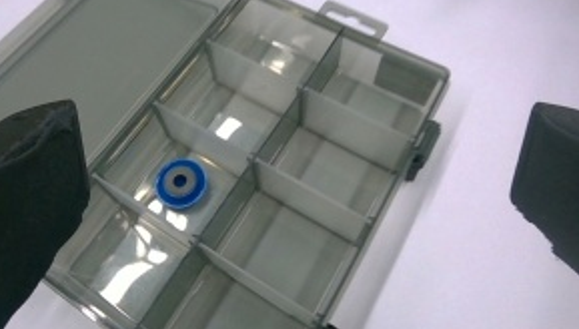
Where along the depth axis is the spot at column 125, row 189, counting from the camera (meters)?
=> 0.249 meters
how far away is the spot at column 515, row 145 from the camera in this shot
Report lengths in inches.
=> 10.4 inches
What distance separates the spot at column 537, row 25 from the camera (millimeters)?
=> 301 millimeters
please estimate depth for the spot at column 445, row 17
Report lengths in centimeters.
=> 30.4 centimeters
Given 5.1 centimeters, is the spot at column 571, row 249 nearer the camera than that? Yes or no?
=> no
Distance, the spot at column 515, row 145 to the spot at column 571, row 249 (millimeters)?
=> 205 millimeters
